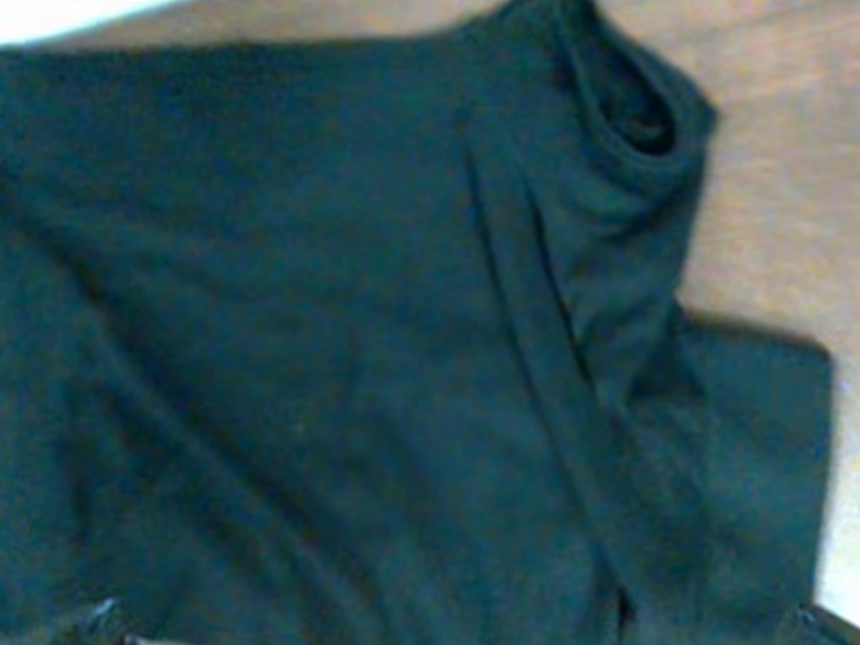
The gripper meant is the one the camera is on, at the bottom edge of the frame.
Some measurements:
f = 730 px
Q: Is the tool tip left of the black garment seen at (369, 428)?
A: nope
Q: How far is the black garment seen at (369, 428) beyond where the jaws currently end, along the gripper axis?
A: 12.3 inches
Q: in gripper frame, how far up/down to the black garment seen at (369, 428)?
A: 5.5 inches down
